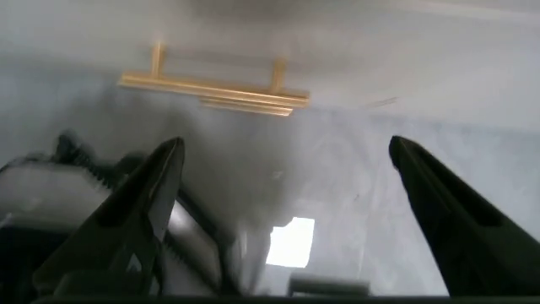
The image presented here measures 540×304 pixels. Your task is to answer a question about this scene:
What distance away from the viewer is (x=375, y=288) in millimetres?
606

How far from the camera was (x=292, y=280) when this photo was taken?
2.088ft

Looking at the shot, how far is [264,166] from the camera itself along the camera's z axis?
590 millimetres

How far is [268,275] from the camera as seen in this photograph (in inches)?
24.89

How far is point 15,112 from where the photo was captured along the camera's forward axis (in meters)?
0.59

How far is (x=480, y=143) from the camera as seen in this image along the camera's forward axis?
0.56 m

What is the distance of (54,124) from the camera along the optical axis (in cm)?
59.1

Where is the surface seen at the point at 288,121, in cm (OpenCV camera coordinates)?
(4.2, -6.0, 57.3)

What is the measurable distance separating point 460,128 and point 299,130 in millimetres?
330

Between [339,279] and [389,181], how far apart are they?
25.0cm

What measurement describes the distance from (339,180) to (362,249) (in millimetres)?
159

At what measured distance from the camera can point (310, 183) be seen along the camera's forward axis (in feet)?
1.93

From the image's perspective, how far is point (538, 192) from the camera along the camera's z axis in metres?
0.55

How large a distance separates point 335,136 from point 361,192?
0.13 meters

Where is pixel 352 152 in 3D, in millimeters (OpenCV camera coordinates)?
(174, 5, 575)

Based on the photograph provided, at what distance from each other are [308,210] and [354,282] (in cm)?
20.5

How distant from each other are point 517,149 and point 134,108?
790 mm

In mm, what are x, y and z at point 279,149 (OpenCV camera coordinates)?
(23, -1, 582)
